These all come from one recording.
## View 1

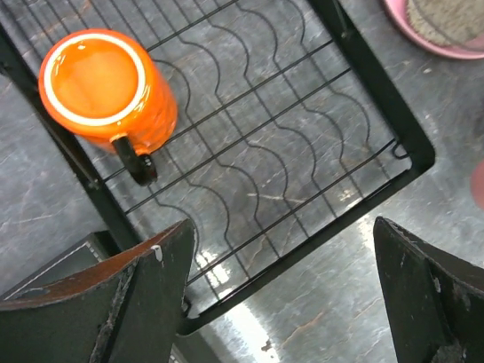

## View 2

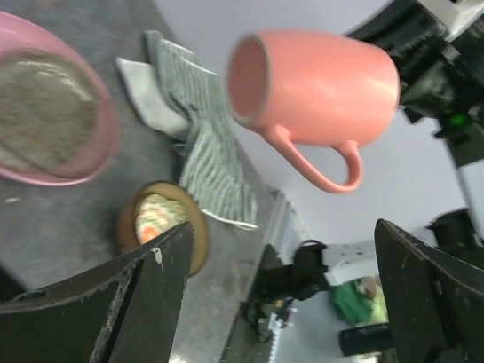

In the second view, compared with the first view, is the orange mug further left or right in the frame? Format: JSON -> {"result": "right"}
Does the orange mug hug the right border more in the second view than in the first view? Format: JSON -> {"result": "yes"}
